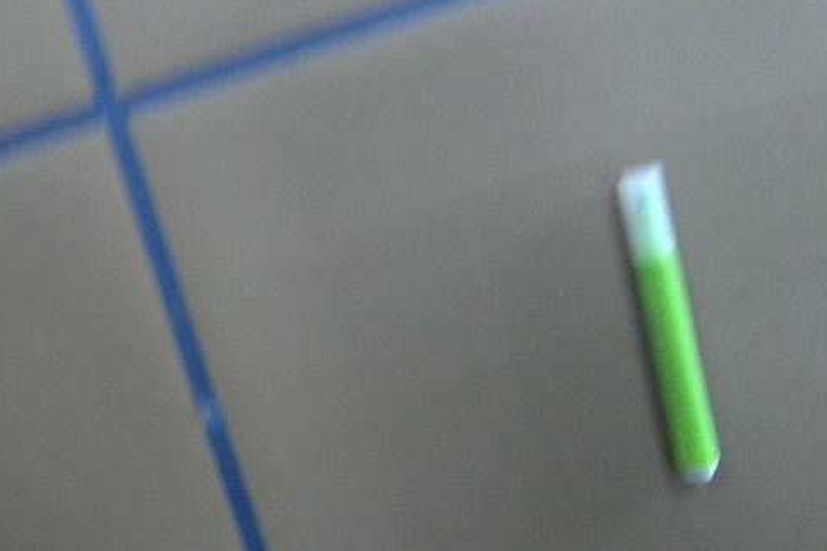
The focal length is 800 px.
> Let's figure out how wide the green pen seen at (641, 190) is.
Approx. 1.9 centimeters.
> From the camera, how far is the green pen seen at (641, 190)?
Approx. 34.3 centimeters.
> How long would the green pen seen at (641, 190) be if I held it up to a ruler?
Approx. 14.4 centimeters.
